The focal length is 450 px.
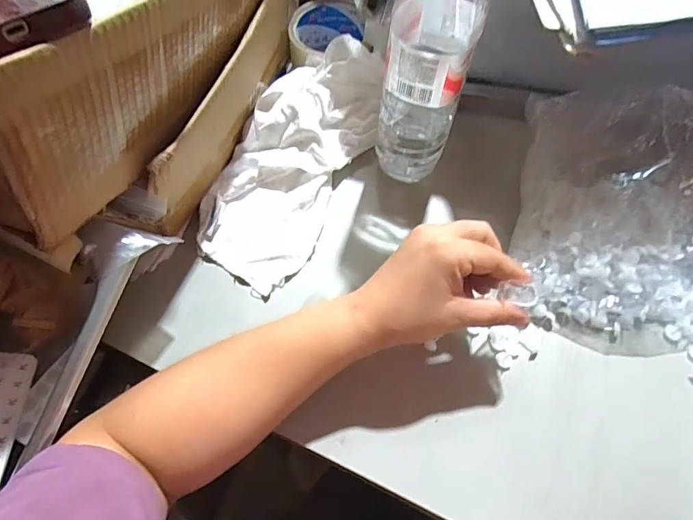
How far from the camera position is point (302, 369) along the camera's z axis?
31.1cm

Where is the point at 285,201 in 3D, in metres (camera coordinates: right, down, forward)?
(-0.060, -0.056, 0.437)

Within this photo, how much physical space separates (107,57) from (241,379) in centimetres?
21.2

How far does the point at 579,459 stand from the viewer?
349 millimetres

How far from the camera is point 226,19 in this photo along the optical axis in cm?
33.6

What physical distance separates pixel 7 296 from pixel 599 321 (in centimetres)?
46.8

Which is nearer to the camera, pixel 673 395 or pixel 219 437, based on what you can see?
pixel 219 437

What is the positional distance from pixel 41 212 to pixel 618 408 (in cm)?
42.9

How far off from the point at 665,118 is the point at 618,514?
292 mm

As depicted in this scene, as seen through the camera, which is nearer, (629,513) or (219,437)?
(219,437)

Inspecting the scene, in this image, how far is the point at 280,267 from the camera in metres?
0.413

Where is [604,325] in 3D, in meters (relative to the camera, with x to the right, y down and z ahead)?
(0.211, 0.054, 0.391)

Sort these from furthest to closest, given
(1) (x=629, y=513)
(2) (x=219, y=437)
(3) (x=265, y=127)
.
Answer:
(3) (x=265, y=127) > (1) (x=629, y=513) > (2) (x=219, y=437)

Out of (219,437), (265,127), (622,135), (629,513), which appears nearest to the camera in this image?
(219,437)

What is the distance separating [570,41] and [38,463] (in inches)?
17.13

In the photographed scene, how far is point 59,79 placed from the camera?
219mm

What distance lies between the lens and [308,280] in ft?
1.348

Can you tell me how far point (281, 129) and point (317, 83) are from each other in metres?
0.056

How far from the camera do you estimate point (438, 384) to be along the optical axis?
1.236 feet

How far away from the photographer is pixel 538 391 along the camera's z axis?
0.372m

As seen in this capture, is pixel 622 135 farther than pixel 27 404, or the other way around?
pixel 622 135

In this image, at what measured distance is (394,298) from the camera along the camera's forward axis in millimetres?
313

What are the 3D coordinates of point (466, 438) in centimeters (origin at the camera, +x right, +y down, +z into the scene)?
(9.1, 13.6, 35.5)
